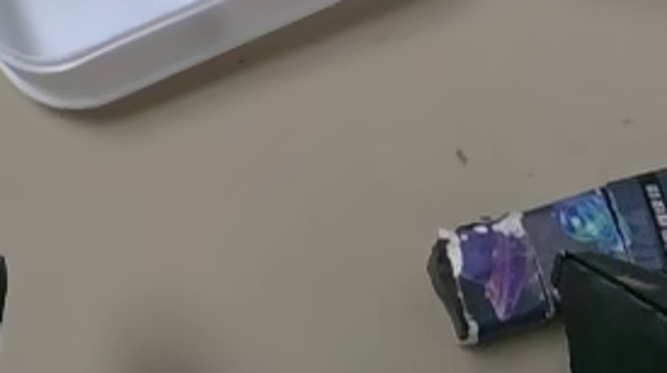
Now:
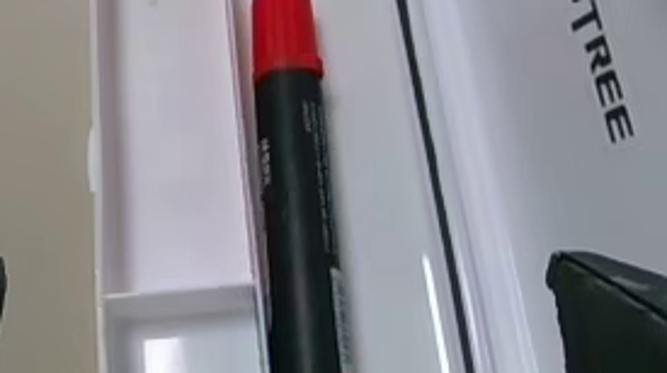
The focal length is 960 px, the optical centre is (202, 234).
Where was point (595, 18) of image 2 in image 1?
out of view
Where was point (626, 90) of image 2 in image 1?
out of view
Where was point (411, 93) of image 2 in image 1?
out of view
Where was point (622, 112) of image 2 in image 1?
out of view
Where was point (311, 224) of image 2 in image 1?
out of view
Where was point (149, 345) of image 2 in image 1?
out of view
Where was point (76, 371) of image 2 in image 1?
out of view
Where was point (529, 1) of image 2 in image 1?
out of view
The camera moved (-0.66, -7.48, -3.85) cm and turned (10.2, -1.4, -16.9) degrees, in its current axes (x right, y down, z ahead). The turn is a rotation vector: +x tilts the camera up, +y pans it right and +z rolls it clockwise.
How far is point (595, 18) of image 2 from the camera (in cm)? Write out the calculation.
Match in image 1: out of view, so can't triangulate
Depth by eye ≈ 19.7 cm
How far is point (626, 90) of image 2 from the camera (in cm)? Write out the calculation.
Match in image 1: out of view, so can't triangulate
Depth by eye ≈ 18.6 cm
